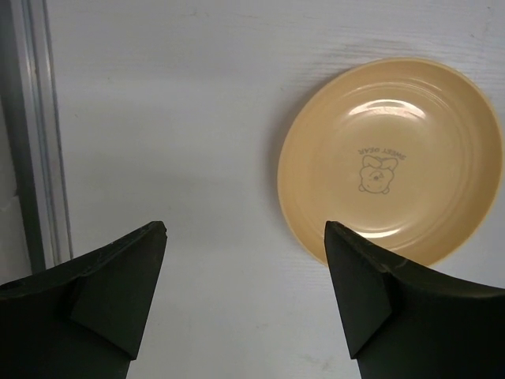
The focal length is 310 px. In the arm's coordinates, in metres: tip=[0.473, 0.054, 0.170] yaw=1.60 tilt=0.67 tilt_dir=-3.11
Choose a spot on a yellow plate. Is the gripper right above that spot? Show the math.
Yellow plate: at (391, 154)
Spot straight below the gripper: (249, 177)
Offset right in the picture ≈ 0.133 m
Offset up in the picture ≈ 0.021 m
Picture right, in the arm's axes = (cos(yaw), sin(yaw)) = (cos(1.60), sin(1.60)) = (-0.029, 1.000)
Picture up, in the arm's axes = (-sin(yaw), cos(yaw)) = (-1.000, -0.029)
Move = offset right · picture right + offset up · picture up = 0.133 · (-0.029, 1.000) + 0.021 · (-1.000, -0.029) = (-0.025, 0.132) m
Target = tip + move = (0.473, 0.054) + (-0.025, 0.132) = (0.448, 0.186) m
Length of the move = √((-0.025)² + 0.132²) = 0.134 m
Lined up (within 0.02 m)? 0.134 ≥ 0.02, so no
